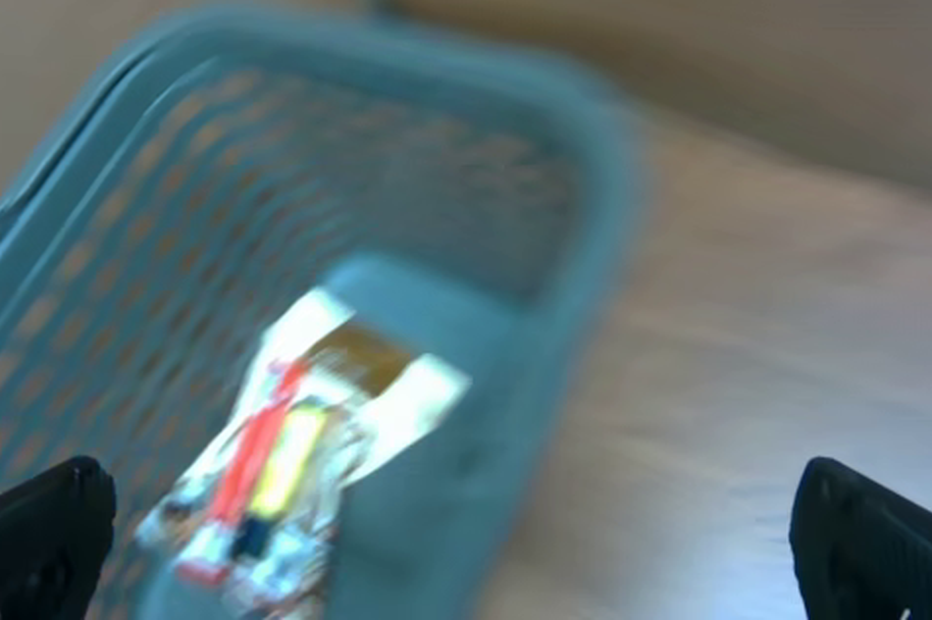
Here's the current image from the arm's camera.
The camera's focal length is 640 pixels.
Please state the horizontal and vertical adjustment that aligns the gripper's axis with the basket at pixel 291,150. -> Move the gripper 10.3 cm left and 4.6 cm down.
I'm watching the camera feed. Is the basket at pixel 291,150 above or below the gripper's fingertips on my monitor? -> In the photo, the basket at pixel 291,150 is above the gripper's fingertips.
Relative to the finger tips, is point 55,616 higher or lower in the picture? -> In the picture, point 55,616 appears lower than the finger tips.
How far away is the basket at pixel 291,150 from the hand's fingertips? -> It's 37.1 cm.
